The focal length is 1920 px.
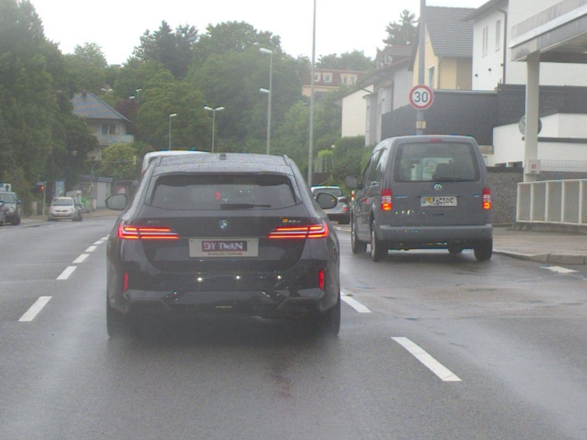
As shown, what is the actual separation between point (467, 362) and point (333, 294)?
1.10 metres

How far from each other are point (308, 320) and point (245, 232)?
81 cm

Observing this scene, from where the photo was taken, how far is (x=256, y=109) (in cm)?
1431

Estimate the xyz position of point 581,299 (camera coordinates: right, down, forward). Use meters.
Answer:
(2.96, 0.81, 19.76)

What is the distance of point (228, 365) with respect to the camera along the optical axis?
562 inches

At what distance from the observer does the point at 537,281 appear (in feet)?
75.6

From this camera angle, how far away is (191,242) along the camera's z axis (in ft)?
47.2

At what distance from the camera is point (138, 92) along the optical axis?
14297mm

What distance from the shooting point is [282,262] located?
47.4ft

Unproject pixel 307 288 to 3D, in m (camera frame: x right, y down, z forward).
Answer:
(0.11, 0.50, 14.35)

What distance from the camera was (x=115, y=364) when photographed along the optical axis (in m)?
14.2

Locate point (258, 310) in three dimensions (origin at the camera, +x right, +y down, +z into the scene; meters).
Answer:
(-0.26, 0.67, 14.31)

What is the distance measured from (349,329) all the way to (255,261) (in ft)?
2.87

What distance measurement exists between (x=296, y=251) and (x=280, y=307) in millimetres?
433

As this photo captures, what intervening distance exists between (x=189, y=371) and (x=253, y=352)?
0.57 m

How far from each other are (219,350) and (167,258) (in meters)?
0.80

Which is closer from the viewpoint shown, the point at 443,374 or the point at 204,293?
the point at 443,374

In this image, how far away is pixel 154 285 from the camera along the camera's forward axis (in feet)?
46.8

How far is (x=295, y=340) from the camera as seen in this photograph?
14.5m

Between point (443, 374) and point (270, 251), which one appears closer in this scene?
point (443, 374)

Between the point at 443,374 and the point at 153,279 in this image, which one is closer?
the point at 443,374
